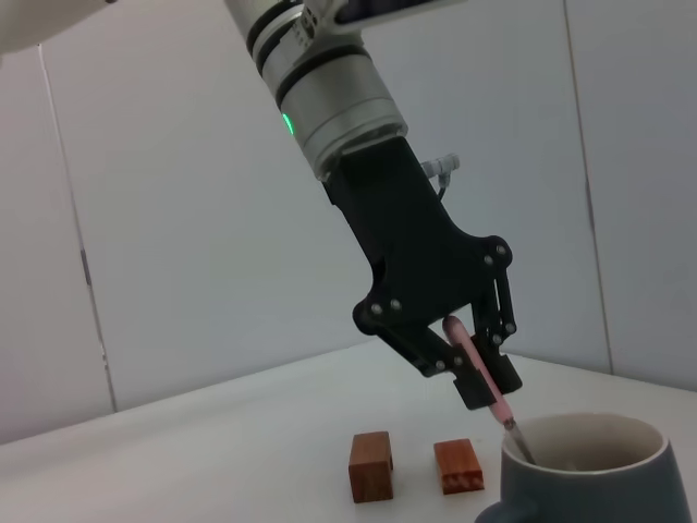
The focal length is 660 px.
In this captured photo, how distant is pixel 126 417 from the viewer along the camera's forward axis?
0.81 metres

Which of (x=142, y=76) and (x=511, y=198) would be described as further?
(x=142, y=76)

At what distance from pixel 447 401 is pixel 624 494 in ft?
1.31

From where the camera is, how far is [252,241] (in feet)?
3.06

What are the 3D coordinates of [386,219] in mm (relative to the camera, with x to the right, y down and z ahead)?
(15, -21, 325)

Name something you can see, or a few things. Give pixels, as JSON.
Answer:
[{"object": "pink spoon", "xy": [487, 381]}]

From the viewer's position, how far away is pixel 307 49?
1.053 ft

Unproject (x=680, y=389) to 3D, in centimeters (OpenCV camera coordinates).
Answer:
(30.6, 11.9, 62.8)

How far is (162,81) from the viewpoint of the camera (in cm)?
87.4

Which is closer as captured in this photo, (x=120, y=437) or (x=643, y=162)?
(x=643, y=162)

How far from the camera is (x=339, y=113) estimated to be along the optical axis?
0.32 metres

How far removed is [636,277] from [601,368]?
0.12m

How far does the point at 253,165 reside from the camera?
93.2cm

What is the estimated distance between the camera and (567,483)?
295mm

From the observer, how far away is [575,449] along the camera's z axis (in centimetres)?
35.5

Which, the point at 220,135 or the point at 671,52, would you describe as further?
the point at 220,135

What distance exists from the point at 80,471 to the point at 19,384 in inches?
8.60

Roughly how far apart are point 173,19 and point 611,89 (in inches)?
22.29
